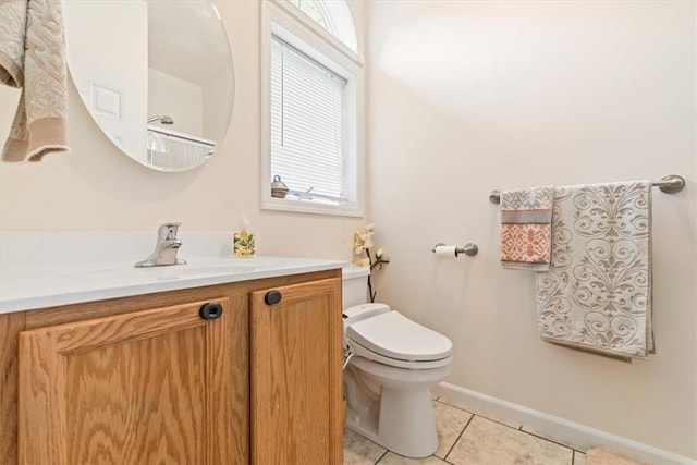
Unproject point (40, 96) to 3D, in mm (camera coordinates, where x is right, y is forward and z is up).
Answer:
(-561, 560, 248)

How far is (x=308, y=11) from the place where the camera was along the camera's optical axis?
1.89 metres

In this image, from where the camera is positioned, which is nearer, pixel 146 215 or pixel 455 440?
pixel 146 215

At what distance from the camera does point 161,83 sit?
1.10 meters

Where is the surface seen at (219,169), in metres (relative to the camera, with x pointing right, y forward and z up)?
(-0.52, 1.25, 0.26)

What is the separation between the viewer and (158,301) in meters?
0.58

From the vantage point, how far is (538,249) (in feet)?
4.21

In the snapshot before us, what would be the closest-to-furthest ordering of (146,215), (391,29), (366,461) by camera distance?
(146,215) < (366,461) < (391,29)

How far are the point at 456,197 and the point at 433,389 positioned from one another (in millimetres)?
1067

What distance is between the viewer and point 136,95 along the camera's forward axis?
1031 millimetres

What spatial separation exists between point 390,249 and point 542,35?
1.28 metres

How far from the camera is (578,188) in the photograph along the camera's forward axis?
1.23m

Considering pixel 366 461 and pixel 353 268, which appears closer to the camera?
pixel 366 461

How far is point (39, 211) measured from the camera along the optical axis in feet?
2.76

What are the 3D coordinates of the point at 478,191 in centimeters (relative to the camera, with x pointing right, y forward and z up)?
(66, 156, 21)

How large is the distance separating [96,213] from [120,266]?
7.8 inches

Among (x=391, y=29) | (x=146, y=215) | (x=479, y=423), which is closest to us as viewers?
(x=146, y=215)

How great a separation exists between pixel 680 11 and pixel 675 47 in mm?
125

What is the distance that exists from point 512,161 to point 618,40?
57 cm

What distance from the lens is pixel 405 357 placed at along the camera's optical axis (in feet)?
3.75

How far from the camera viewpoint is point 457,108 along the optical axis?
5.36 ft

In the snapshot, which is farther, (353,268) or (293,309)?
(353,268)

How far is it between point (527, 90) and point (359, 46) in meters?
1.09
